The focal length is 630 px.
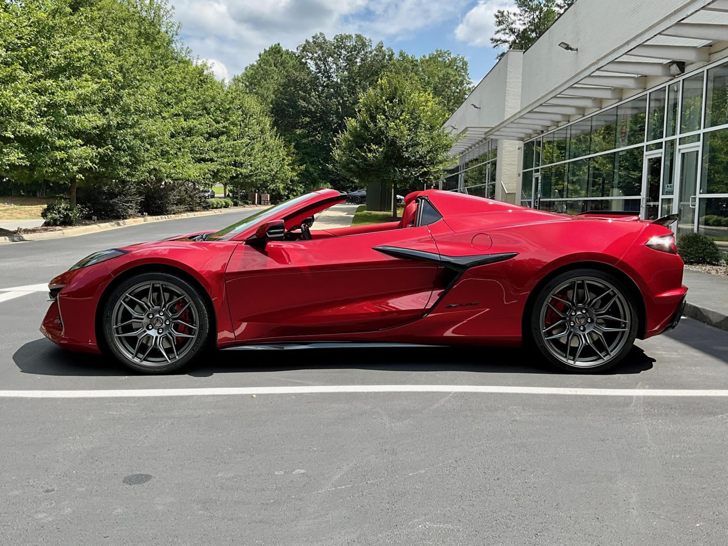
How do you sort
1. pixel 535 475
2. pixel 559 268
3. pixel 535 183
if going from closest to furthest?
pixel 535 475 → pixel 559 268 → pixel 535 183

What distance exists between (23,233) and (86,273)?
17.1 m

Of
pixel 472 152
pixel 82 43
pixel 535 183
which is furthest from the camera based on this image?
pixel 472 152

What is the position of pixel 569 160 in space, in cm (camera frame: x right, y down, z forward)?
(670, -365, 2052)

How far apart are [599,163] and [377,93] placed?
12.2 metres

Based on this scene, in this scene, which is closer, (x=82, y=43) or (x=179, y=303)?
(x=179, y=303)

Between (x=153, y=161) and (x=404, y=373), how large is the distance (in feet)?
83.7

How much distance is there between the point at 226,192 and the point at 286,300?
59.9 m

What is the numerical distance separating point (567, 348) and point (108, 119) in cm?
2073

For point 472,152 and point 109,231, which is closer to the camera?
point 109,231

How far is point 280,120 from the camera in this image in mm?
76438

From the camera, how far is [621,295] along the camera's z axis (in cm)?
459

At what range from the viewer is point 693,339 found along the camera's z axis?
605 centimetres

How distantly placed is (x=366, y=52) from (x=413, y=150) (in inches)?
2053

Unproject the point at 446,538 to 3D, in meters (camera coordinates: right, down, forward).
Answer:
(0.31, 1.01, 2.38)

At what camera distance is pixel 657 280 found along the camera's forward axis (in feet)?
15.1

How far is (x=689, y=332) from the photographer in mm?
6379

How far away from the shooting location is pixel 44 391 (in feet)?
13.6

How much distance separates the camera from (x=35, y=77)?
57.1ft

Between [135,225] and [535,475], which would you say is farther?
[135,225]

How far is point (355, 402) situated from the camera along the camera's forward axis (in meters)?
3.96

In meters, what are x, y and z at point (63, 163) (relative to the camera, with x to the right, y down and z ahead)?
(-9.12, -3.34, 19.12)

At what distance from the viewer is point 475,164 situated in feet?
129
